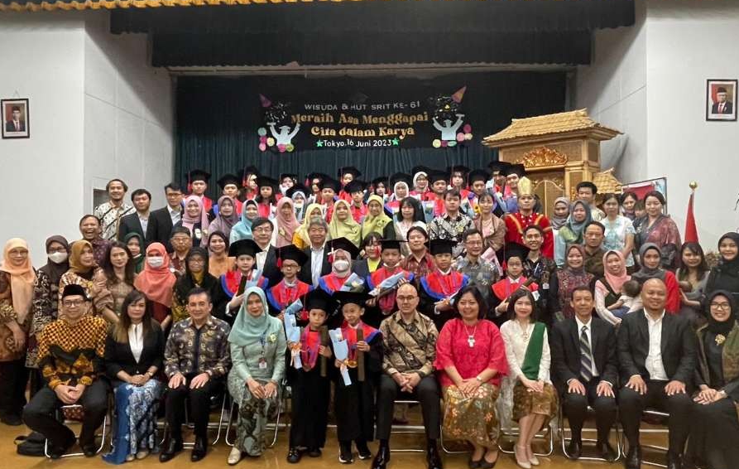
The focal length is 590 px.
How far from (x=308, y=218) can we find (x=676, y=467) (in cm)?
340

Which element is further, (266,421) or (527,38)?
(527,38)

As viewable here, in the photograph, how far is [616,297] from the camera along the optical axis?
4376 millimetres

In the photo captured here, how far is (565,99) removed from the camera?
406 inches

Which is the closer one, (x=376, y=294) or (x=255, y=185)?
(x=376, y=294)

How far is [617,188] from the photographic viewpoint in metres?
7.39

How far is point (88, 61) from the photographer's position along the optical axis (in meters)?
7.59

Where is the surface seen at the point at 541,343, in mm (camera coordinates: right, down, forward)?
(1141, 721, 3903)

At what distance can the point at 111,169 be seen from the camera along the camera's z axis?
27.1 feet

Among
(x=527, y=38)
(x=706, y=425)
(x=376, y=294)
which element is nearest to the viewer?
(x=706, y=425)

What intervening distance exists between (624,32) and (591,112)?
1.55 meters

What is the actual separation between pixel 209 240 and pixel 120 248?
67 cm

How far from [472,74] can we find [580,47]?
197 centimetres

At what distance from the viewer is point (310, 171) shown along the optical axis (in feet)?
35.1

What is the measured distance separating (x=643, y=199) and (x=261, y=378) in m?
4.47

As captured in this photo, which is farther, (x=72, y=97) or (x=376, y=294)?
(x=72, y=97)

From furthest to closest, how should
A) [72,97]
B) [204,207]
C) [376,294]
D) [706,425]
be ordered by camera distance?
1. [72,97]
2. [204,207]
3. [376,294]
4. [706,425]

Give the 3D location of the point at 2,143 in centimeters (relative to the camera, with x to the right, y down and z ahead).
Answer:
(-468, -115, 746)

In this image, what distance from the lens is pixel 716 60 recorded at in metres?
7.10

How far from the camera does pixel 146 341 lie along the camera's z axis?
4.03 meters

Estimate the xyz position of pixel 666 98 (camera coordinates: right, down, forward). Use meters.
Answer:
(3.62, -1.66, 7.17)

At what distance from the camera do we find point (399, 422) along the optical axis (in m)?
4.63

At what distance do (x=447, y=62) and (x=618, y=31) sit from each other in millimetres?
2527
